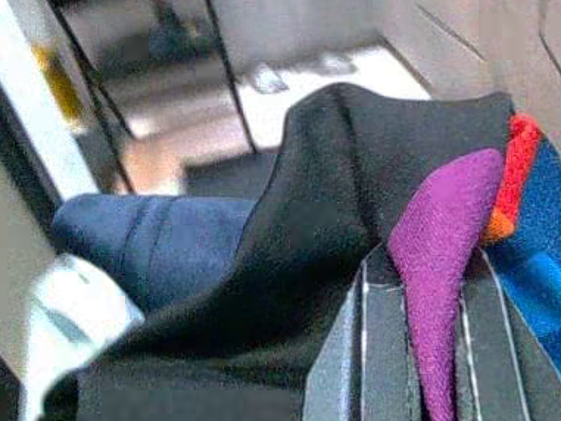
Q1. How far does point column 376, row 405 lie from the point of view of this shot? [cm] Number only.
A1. 6.8

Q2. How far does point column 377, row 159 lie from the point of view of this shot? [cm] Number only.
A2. 11.1

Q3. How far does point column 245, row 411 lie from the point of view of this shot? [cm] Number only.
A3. 10.6

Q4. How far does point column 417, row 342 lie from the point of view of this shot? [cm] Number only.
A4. 7.5

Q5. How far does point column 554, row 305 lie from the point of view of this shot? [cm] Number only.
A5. 9.6

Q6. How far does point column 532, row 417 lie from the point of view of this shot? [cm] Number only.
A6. 6.6

